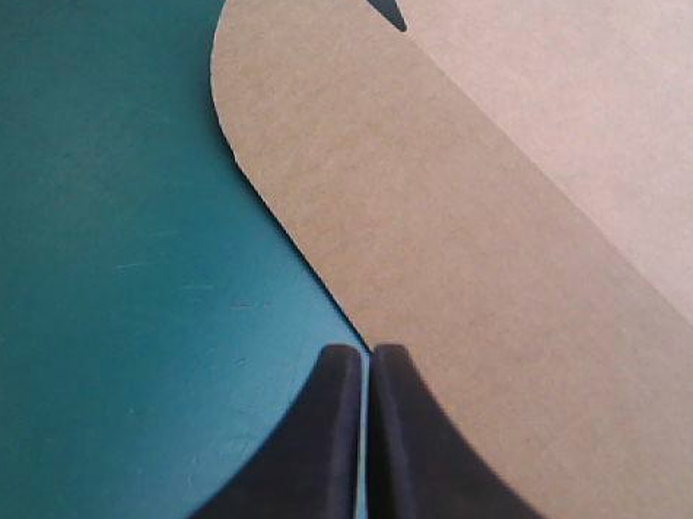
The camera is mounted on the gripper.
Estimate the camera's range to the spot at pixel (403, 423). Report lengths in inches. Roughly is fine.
4 inches.
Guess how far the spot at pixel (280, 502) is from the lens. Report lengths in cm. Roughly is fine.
8 centimeters.
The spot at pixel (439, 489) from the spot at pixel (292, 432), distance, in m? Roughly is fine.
0.02 meters.
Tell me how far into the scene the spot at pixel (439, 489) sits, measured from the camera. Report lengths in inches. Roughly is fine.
3 inches.
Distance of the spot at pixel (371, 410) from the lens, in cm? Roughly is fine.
10 centimeters.
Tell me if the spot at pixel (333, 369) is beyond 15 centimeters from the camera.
No.
